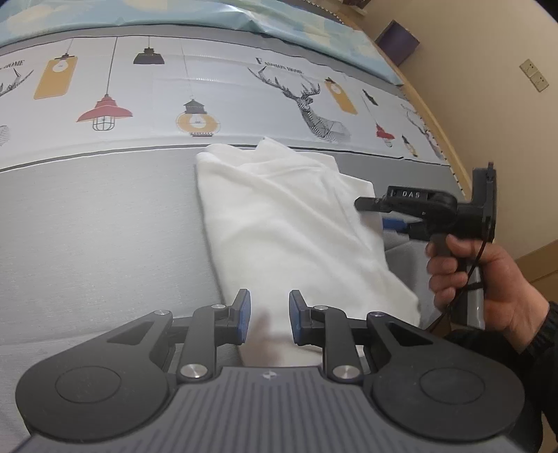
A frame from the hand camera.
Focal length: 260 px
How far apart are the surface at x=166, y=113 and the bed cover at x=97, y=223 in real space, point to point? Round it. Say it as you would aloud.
nineteen centimetres
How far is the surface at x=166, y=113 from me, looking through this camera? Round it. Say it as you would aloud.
thirty-two centimetres
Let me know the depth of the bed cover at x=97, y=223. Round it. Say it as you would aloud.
twenty-three centimetres
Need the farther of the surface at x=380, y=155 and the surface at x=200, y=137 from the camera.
the surface at x=380, y=155
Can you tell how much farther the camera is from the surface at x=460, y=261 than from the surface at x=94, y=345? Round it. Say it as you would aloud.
twenty centimetres
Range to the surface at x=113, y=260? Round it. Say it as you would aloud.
twenty-two centimetres
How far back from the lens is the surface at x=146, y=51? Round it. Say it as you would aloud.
thirty-five centimetres
